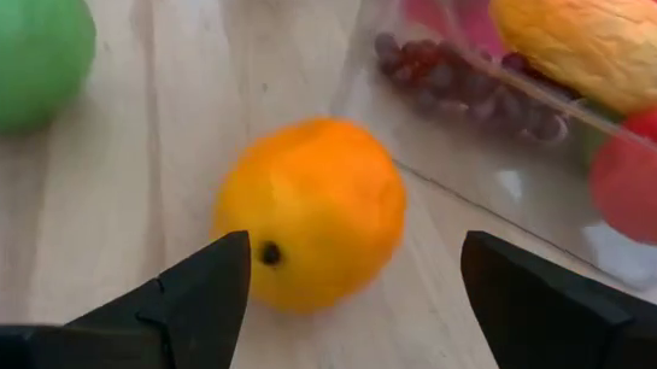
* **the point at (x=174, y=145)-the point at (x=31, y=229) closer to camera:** The point at (x=31, y=229).
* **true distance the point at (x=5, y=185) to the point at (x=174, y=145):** 7.2 cm.
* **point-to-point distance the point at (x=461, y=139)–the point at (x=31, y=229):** 24.1 cm.
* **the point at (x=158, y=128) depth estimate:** 19.9 cm.
